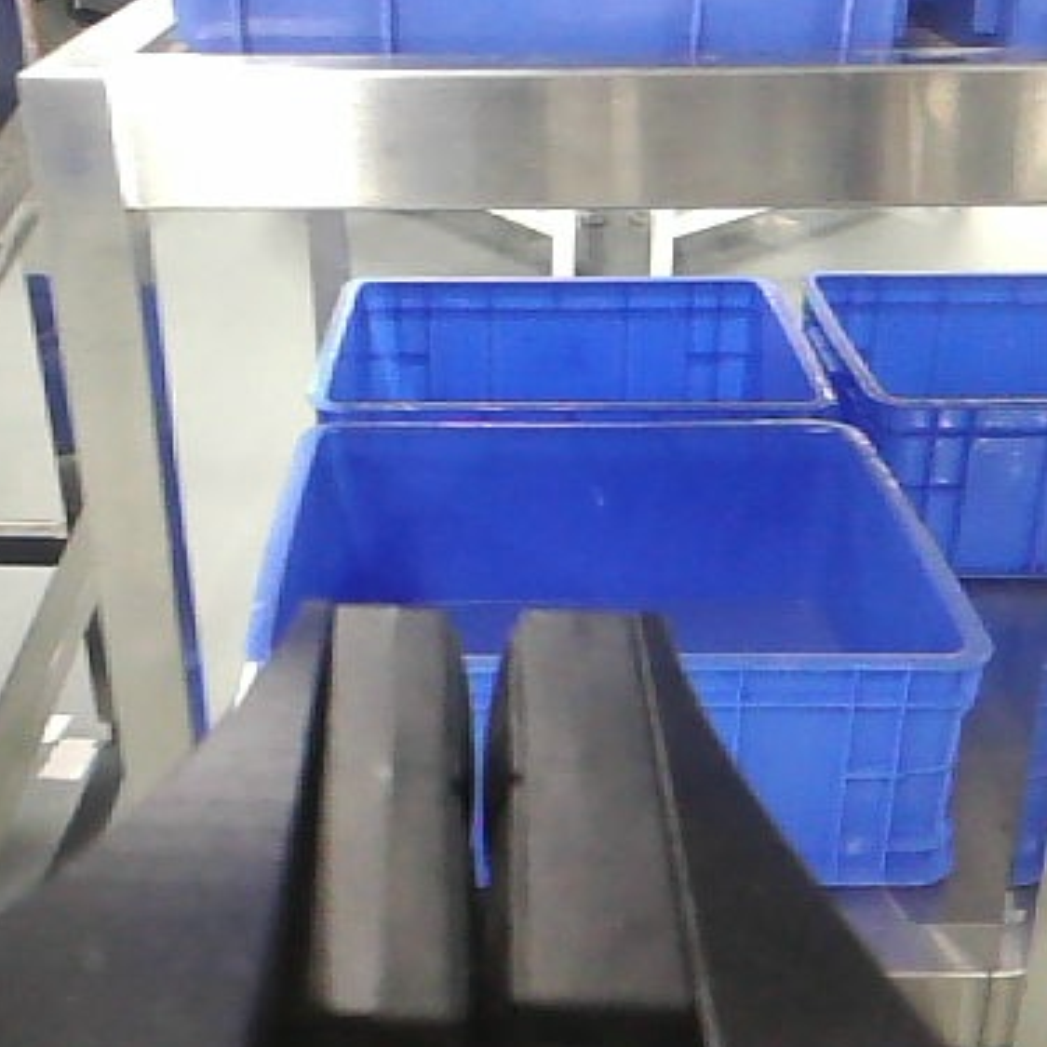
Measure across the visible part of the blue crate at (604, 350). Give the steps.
Physical size ≈ 41.3 cm
Opposite edges: (322, 350), (808, 350)
Size in pixels = 808 − 322 = 486 px
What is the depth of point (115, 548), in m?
0.659
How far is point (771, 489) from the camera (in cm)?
105.6
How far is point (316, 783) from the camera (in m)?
0.092
